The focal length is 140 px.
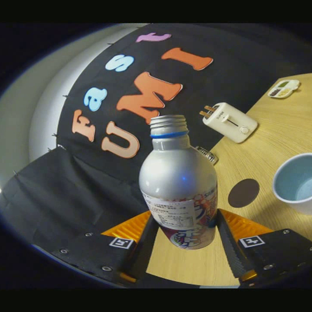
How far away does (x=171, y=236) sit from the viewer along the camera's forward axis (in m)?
0.117

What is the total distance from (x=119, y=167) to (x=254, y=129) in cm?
106.6

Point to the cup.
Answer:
[307,184]

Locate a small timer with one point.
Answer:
(282,88)

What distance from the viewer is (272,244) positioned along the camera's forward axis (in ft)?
0.148

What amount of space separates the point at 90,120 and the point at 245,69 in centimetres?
112.2

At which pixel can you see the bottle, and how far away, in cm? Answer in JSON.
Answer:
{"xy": [178, 186], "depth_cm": 9.2}

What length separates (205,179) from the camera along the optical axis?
9.5 cm

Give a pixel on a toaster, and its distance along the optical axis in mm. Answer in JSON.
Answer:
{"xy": [230, 121], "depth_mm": 394}

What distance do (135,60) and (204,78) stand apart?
0.439m

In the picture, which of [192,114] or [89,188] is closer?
[192,114]

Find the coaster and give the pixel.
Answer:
(243, 193)

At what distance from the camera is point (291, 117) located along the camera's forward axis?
21.3 centimetres

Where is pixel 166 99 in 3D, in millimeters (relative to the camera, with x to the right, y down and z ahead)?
(47, -374, 766)

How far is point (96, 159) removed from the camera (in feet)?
4.065

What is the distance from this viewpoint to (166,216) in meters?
0.104

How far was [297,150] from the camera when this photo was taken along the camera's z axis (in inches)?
6.40

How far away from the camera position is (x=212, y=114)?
16.80 inches

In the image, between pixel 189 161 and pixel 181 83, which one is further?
pixel 181 83

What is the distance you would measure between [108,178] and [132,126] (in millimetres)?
620

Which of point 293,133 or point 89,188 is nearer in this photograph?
point 293,133

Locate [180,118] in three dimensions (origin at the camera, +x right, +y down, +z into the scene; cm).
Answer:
(1.8, -3.2, 10.0)
